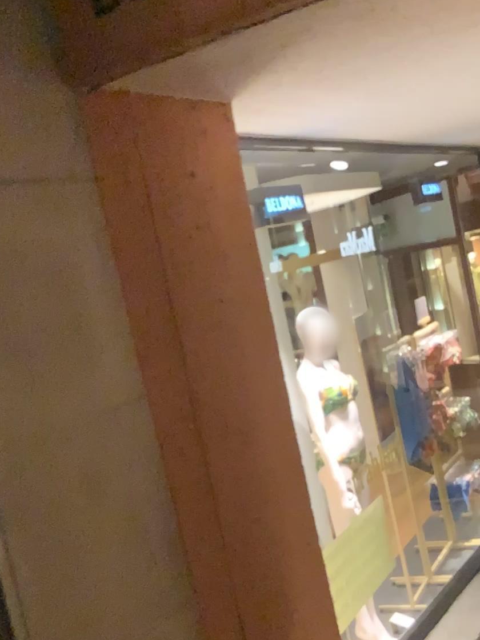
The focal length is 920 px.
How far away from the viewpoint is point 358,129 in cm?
385

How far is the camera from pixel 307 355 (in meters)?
4.61

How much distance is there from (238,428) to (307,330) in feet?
7.26

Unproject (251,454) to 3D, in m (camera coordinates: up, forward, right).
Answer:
(-0.36, 2.46, 0.03)

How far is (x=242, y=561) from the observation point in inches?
92.3

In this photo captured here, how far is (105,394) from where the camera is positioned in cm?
197

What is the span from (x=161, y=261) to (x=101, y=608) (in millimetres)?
840

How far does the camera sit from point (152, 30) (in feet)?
6.36

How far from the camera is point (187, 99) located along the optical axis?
2.42m

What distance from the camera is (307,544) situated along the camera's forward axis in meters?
2.61

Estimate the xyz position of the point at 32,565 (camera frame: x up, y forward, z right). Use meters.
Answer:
(-0.46, 1.68, -0.39)

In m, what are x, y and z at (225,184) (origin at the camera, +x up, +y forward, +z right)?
(0.37, 2.54, -0.04)

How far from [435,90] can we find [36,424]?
2.00 m

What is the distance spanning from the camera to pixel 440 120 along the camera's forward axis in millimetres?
3961

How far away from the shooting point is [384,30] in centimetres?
221

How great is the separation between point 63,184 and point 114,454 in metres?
0.59
